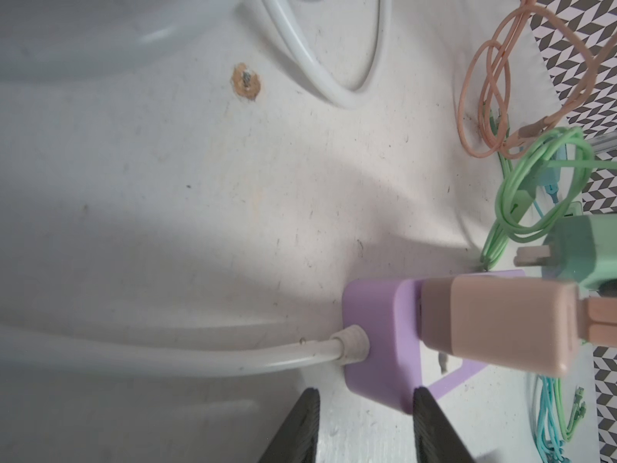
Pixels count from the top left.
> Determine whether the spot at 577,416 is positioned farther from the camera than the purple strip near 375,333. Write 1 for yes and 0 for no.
1
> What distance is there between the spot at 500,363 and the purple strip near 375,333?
roughly 43 millimetres
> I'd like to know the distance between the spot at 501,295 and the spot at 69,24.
131 millimetres or so.
